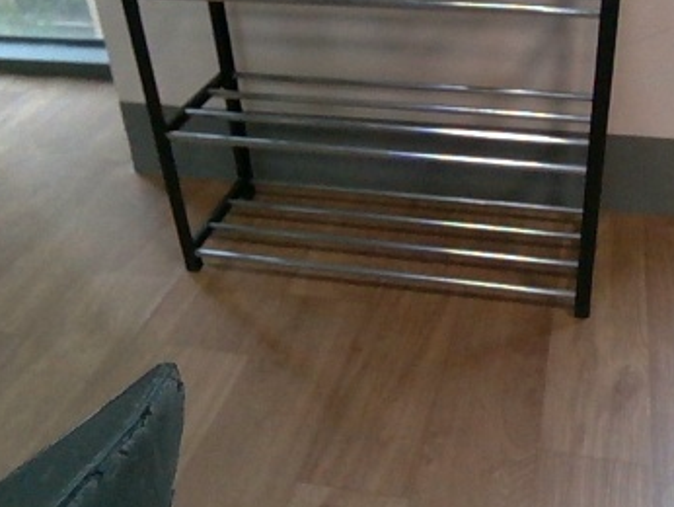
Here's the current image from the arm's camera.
[request] how much further back is point (112, 225) compared to point (419, 258)
Use cm. Leave out the unit.
[reply] 15.0
[request] Which is farther from the spot the photo was taken from, point (353, 443) or point (534, 266)?
[reply] point (534, 266)
[request] i need the depth for point (480, 414)
Use cm. Leave out the unit.
[reply] 78.5
[request] Distance of point (43, 426) from the lens in cm? Leave out the unit.
[reply] 85.2
[request] Please report the distance between the lens and point (74, 209). Use cm. Leave out the unit.
[reply] 119.5
